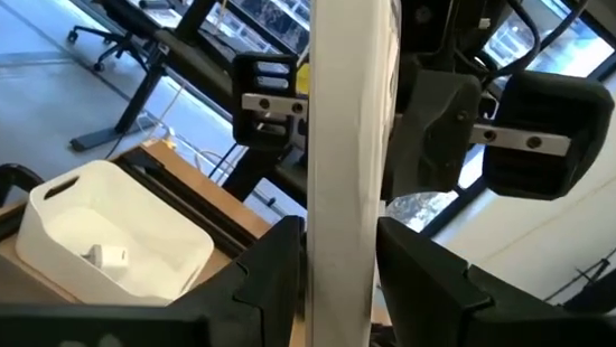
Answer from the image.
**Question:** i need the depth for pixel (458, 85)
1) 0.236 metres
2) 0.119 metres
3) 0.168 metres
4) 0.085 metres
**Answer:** 3)

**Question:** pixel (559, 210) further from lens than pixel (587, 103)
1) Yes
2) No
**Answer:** 1)

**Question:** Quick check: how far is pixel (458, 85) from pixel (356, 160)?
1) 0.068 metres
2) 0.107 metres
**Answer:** 2)

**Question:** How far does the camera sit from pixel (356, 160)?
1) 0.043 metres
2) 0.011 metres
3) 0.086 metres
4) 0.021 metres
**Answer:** 3)

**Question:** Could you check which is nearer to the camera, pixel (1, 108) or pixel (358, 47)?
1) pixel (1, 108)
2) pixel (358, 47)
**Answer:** 2)

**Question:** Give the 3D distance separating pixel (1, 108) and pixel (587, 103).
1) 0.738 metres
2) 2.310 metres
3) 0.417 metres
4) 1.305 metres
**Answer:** 2)

